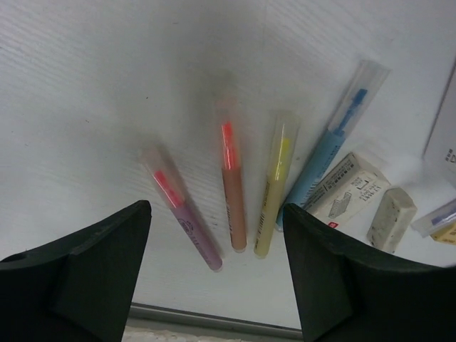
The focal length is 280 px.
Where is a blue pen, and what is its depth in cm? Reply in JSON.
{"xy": [371, 74], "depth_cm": 13.7}
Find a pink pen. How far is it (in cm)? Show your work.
Location: (168, 188)
Edge pixels: (174, 215), (190, 206)
Apparent size = √((190 - 174)² + (215 - 206)²) = 18 px
Physical size ≈ 1.1 cm
Depth = focal length × physical size / apparent size = 280 × 1.1 / 18 = 17.1 cm
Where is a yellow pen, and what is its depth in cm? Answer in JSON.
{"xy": [287, 121], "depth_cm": 14.7}
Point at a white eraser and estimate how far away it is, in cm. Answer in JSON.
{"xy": [396, 210], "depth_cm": 18.7}
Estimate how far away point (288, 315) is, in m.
0.305
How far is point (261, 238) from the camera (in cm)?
20.0
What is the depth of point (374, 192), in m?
0.171
